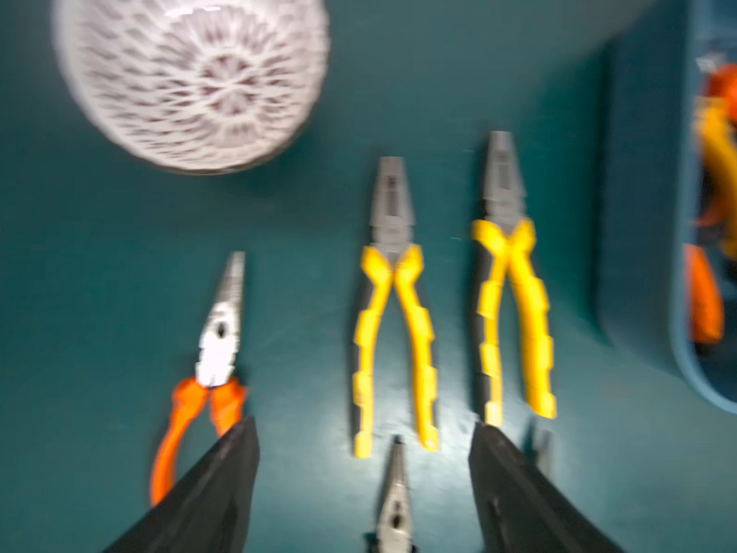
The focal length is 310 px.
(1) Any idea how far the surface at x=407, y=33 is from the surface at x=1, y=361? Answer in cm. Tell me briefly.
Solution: Just about 31.7 cm.
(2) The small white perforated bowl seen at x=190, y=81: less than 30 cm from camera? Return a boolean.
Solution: True
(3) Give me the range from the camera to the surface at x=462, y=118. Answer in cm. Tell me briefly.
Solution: 20.5 cm from the camera.
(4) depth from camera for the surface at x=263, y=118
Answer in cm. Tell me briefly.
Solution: I'd say 17.7 cm.
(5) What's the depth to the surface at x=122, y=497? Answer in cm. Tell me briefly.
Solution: About 19.9 cm from the camera.
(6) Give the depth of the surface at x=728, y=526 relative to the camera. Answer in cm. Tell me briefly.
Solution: 24.4 cm or so.
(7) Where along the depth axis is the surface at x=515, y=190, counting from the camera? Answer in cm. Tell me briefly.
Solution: Approximately 19.6 cm.
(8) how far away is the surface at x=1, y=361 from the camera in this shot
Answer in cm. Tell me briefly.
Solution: It's about 18.6 cm away.
